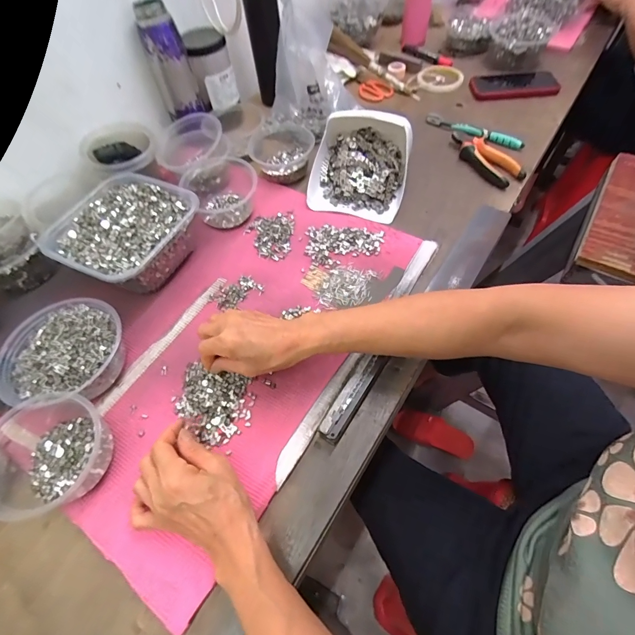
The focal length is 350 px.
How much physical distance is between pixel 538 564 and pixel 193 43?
0.948m

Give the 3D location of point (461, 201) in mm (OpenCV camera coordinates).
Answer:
(231, -187, 569)

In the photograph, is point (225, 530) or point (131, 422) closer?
point (225, 530)

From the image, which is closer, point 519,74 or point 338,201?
point 338,201

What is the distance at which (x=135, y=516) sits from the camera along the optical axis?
1.098ft

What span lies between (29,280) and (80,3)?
0.408 meters

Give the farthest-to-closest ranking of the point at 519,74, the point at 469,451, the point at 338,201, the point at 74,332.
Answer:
the point at 469,451
the point at 519,74
the point at 338,201
the point at 74,332

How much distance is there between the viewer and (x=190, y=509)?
0.999 ft

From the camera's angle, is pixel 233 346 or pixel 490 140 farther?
pixel 490 140

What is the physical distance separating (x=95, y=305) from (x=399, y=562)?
0.520 metres

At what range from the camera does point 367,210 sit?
0.571 m

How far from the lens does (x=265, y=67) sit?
2.267 feet

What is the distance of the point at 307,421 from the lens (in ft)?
1.300

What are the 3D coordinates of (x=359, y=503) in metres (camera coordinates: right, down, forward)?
(0.070, 0.312, 0.593)

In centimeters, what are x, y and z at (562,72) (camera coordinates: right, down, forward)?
(54.5, -54.5, 78.6)

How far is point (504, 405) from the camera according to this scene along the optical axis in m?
0.608

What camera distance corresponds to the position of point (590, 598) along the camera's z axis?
24.2cm

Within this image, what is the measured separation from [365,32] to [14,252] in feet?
2.924

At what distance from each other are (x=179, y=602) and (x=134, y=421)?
0.185 metres

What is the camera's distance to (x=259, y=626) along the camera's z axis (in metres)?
0.282

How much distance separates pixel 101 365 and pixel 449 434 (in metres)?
0.925

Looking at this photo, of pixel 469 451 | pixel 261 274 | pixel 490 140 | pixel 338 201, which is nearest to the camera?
pixel 261 274

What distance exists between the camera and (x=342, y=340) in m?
0.362
